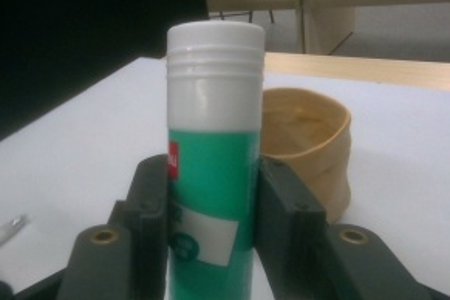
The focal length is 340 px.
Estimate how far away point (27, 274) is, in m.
0.260
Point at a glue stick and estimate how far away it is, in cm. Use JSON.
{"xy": [215, 53], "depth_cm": 7.6}
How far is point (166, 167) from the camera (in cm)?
9.3
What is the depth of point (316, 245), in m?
0.072
